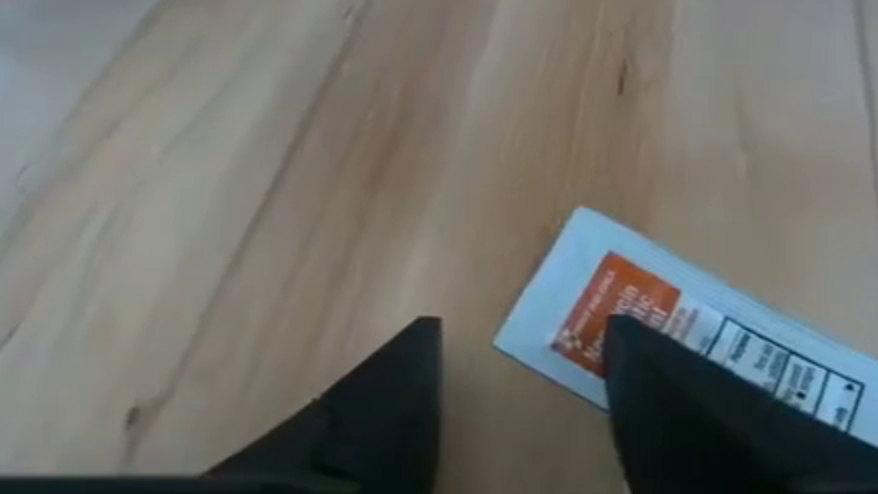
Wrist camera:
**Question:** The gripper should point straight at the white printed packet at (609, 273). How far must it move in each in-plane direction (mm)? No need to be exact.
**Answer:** Right 13mm, then up 14mm.

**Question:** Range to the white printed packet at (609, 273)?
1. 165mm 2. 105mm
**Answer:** 2

